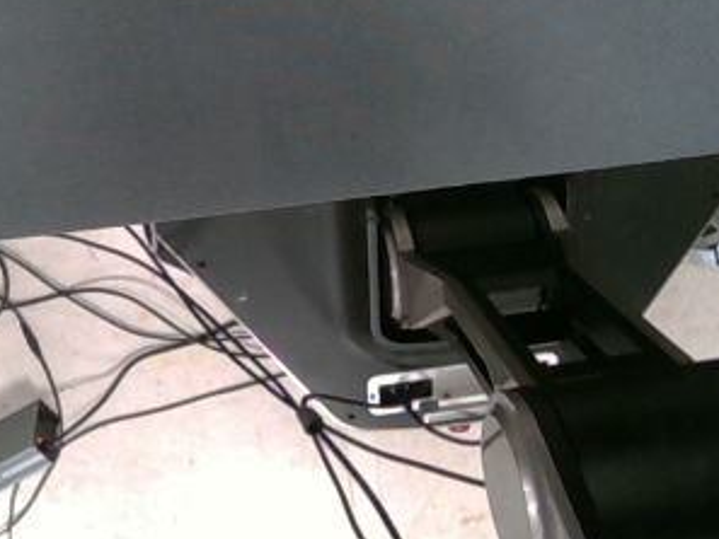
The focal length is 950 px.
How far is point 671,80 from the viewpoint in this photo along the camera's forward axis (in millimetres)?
258

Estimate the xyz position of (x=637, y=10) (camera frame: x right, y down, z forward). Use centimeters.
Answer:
(6.9, -6.5, 24.4)

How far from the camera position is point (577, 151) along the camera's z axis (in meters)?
0.266

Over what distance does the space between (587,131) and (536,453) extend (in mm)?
98

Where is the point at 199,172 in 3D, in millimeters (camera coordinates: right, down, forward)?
(-42, -26, 245)

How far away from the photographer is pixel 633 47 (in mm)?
250

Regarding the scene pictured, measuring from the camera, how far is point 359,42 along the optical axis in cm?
23.4

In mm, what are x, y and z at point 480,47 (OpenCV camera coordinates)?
(30, -56, 241)

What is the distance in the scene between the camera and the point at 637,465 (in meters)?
0.338

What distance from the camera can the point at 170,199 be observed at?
249mm

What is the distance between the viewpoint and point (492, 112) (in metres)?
0.253

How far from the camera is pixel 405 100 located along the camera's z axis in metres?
0.245

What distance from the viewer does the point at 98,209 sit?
0.806 feet

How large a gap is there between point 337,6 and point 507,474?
14.6cm
